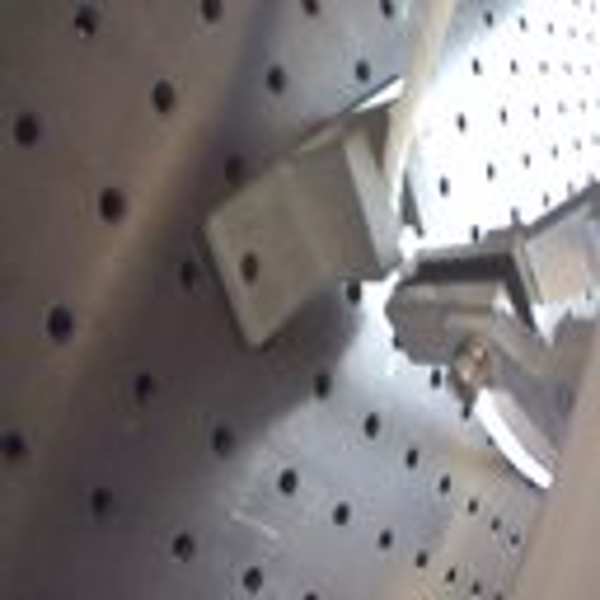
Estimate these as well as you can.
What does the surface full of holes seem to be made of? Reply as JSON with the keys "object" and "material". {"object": "surface with holes", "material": "metal"}
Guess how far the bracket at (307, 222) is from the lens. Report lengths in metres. 0.141 m
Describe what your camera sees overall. A grey surface with rows of dark holes fills most of the view, with a bent grey piece near the middle and a pale cord running up from beside it. To the right is another grey assembly with a screw-like fastener and a curved slot. Bright light washes out the upper right, and the picture is somewhat blurry.
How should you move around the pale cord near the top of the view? Slowly, without snagging or pulling it.
